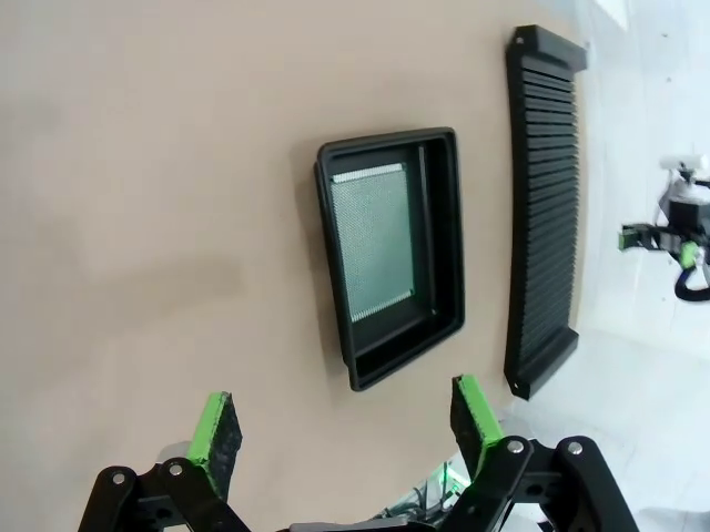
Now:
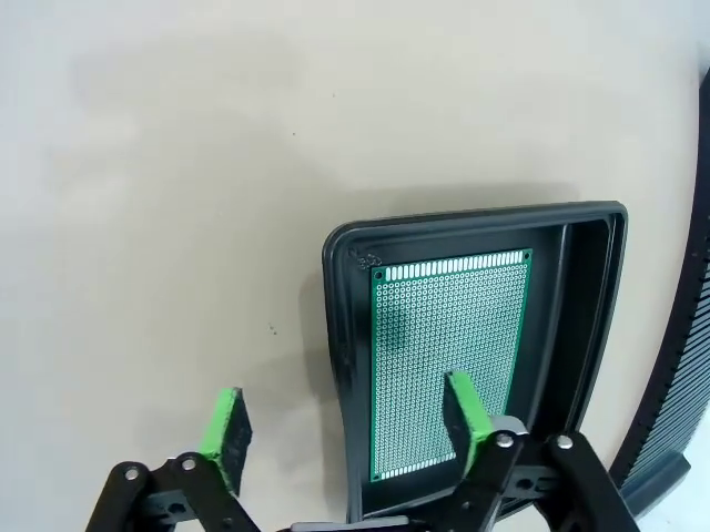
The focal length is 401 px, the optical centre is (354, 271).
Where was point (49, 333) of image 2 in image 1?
[151, 236]
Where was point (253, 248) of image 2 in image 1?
[271, 170]
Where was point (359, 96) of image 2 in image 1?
[313, 89]
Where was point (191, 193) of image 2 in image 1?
[240, 141]
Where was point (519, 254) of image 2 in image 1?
[399, 164]
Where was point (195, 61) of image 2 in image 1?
[237, 73]
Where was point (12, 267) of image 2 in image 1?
[127, 194]
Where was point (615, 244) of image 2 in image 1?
[452, 156]
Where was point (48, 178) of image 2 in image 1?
[156, 136]
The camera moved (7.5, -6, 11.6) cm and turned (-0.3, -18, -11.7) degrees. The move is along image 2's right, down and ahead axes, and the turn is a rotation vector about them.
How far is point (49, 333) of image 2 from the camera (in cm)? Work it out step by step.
Match in image 1: (151, 236)
Lens distortion: too large to triangulate
Depth: about 11.8 cm
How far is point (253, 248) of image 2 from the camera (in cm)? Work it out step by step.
Match in image 1: (271, 170)
Lens distortion: small
With the camera's turn undone = (271, 170) rotated by (0.3, 18, 11.7) degrees = (420, 167)
Parallax in x = 420 - 253 = 167 px
Pixels from centre = 420 - 354 = 66 px
Depth = (focal length * move right - pixels from centre * move ahead) / parallax = (401 * 7.5 - 66 * 11.6) / 167 = (3007.5 - 765.6) / 167 = 2241.9 / 167 = 13.4 cm
